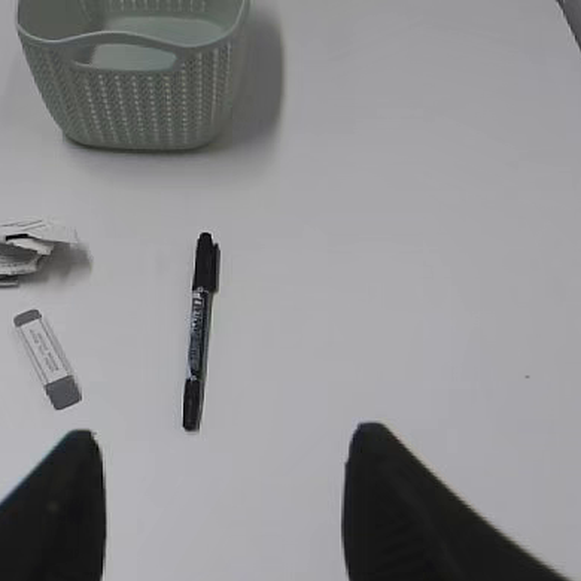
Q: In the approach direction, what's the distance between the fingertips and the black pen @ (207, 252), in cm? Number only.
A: 32.7
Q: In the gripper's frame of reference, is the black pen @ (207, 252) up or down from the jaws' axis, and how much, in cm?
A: down by 6.8
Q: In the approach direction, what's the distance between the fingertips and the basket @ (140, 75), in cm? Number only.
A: 38.2
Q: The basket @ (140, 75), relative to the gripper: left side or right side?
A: left
